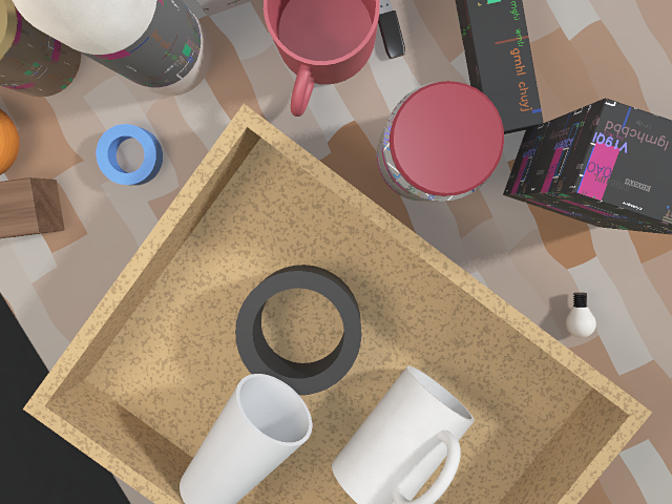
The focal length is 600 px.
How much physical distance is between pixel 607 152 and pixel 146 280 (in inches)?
14.36

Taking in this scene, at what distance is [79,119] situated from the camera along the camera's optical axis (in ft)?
1.755

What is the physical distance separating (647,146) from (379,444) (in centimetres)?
29.6

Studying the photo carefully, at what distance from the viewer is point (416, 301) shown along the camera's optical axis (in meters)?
0.538

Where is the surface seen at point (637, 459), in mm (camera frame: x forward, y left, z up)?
(548, -279, -192)

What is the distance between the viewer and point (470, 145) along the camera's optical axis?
388 millimetres

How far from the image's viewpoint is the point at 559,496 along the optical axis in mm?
481

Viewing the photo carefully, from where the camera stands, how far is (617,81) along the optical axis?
0.520m

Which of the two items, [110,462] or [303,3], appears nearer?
[110,462]

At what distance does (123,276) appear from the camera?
47.0cm

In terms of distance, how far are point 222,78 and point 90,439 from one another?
1.056 feet

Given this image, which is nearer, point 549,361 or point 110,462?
point 110,462

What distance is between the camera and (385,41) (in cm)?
51.5

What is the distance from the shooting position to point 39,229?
49.9cm

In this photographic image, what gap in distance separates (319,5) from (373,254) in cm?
22.1

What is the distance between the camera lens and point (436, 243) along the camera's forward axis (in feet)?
1.760

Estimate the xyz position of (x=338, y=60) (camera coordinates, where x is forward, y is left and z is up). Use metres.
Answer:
(0.451, -0.002, 0.145)

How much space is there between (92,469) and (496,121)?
826 millimetres

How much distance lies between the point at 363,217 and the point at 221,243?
0.427 feet

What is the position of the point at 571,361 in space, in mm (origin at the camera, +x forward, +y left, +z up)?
(467, -185, -86)
